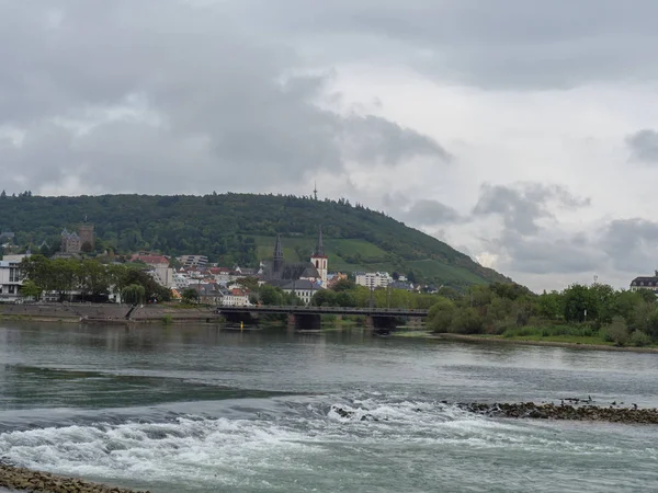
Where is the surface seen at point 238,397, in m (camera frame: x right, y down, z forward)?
(-5.30, 8.83, 53.12)

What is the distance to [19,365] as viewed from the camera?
6775cm

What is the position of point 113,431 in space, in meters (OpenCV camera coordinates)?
(-9.13, 7.83, 38.44)

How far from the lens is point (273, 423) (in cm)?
4397

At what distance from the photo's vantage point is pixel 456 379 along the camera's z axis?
71.0 meters

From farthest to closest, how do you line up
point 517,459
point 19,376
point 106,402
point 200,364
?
point 200,364 > point 19,376 > point 106,402 > point 517,459

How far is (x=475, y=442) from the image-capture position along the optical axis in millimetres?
40969

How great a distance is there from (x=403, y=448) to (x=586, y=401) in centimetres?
2257

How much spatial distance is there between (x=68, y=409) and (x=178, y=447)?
902cm

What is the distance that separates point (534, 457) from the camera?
37562mm

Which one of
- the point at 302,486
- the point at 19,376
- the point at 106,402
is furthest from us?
the point at 19,376

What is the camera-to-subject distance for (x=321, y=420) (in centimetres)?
4625

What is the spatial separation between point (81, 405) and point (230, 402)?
781cm

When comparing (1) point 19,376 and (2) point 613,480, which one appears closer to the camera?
(2) point 613,480

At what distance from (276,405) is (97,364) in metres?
28.4

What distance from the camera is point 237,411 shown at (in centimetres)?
4616

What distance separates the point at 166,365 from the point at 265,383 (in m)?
15.6

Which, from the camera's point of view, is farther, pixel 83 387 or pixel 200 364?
pixel 200 364

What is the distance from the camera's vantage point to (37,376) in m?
59.8

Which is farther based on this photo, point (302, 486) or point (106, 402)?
point (106, 402)

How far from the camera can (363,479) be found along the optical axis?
32688 millimetres

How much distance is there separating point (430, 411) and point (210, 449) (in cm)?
1735

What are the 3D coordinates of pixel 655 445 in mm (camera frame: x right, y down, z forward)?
(14852, 9061, 41281)
